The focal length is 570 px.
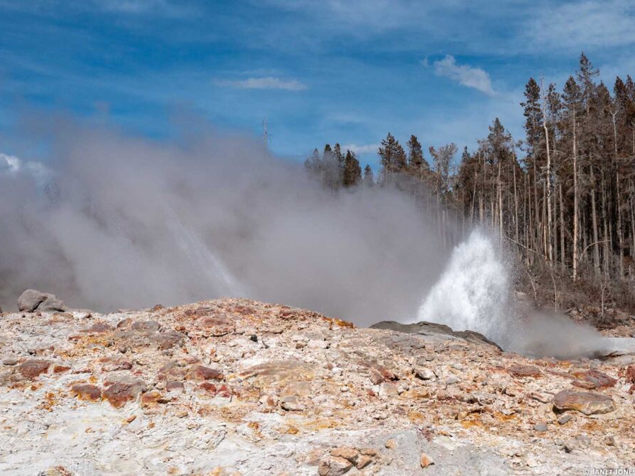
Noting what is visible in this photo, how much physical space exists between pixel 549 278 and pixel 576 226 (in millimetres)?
2178

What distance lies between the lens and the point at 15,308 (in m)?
14.3

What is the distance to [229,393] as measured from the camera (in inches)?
252

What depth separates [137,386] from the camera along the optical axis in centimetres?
633

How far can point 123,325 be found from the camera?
27.8 feet

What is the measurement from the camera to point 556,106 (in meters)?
24.9

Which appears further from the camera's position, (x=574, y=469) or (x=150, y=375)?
(x=150, y=375)

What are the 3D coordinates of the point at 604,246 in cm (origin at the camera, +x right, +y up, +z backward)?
(1333, -39, -2618)

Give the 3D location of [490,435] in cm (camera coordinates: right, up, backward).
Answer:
(166, -191, -548)

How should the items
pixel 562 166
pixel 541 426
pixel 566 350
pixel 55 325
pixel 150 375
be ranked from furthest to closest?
pixel 562 166 → pixel 566 350 → pixel 55 325 → pixel 150 375 → pixel 541 426

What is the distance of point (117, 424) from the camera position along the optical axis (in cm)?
575

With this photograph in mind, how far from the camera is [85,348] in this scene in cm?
753

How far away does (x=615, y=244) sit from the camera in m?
29.9

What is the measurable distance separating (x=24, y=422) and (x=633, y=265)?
25.5 meters

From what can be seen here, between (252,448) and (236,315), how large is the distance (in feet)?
13.1

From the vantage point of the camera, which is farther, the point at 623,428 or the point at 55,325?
the point at 55,325

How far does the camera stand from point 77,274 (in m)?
15.2

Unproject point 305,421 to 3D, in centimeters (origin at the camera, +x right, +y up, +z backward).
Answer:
(-12, -185, -579)

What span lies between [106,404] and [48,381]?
0.93 metres

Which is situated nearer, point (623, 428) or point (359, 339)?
point (623, 428)

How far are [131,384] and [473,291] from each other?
13.2 m

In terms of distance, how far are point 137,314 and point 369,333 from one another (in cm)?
376

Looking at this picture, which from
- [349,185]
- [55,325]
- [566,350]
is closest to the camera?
[55,325]
